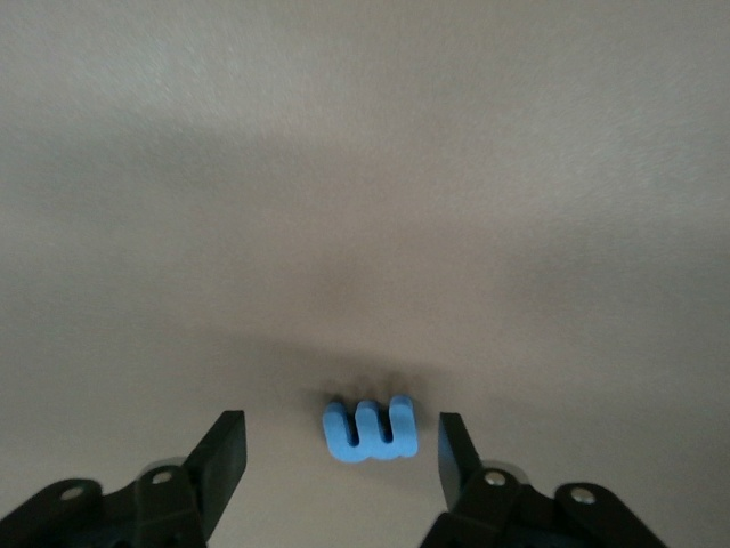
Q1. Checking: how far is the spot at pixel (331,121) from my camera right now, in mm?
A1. roughly 157 mm

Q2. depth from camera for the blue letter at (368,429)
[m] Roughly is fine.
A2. roughly 0.17 m

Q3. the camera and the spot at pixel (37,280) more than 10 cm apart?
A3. yes

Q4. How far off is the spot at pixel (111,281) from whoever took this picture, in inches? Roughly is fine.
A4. roughly 7 in

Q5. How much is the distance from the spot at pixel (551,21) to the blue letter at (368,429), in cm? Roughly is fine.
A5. roughly 16 cm

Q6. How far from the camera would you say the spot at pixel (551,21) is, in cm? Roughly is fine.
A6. roughly 14 cm

